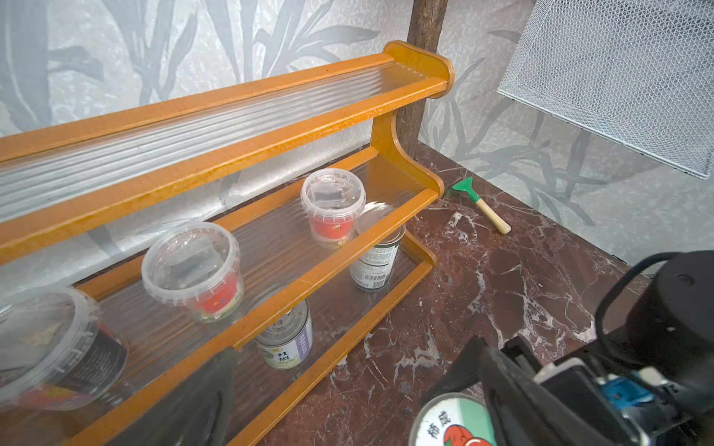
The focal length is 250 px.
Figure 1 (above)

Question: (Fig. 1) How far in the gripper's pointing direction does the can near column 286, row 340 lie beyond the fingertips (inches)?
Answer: 5.3 inches more.

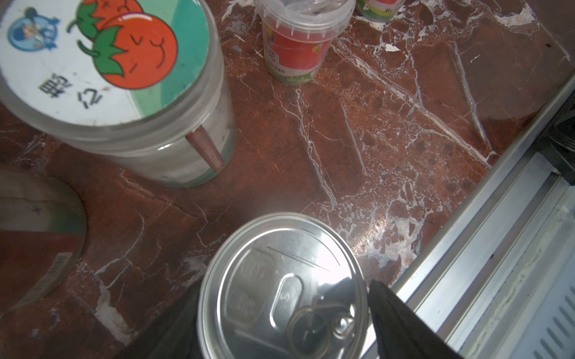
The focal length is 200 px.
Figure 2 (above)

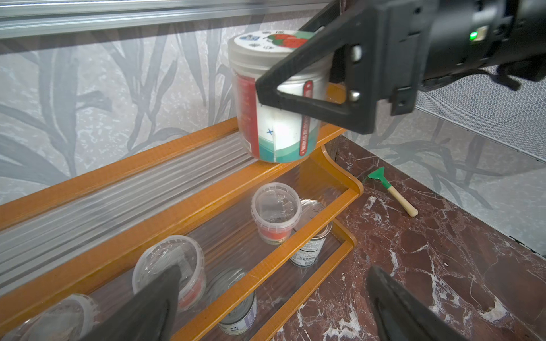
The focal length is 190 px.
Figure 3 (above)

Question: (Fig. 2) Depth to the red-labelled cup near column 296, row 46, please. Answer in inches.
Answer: 5.5 inches or so.

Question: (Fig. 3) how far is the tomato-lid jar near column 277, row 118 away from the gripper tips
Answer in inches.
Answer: roughly 4.4 inches

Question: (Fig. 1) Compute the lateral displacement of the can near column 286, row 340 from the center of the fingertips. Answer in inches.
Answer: Around 3.1 inches to the left.

